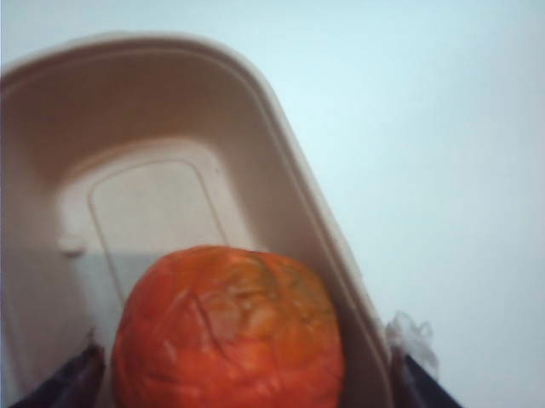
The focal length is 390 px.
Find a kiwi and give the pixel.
no kiwi in view

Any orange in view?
yep

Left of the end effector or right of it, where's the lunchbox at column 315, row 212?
right

